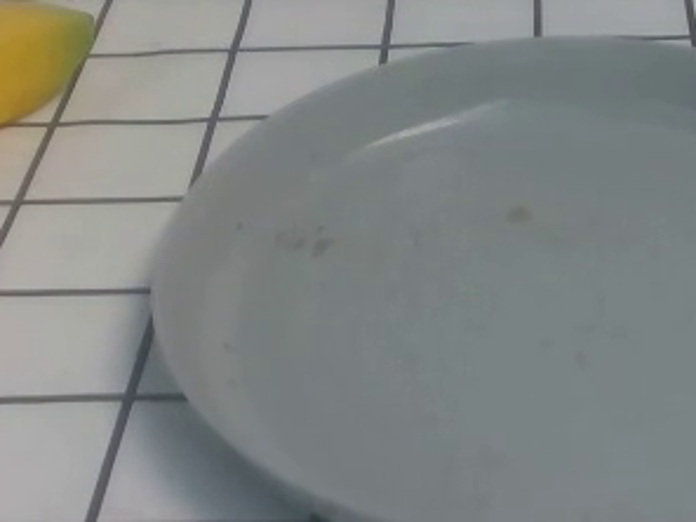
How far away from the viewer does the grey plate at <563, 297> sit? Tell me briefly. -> Around 13.5 inches.
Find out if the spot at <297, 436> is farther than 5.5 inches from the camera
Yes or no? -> Yes.
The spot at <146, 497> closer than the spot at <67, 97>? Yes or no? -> Yes.
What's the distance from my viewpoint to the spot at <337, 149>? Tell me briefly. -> 15.6 inches or so.
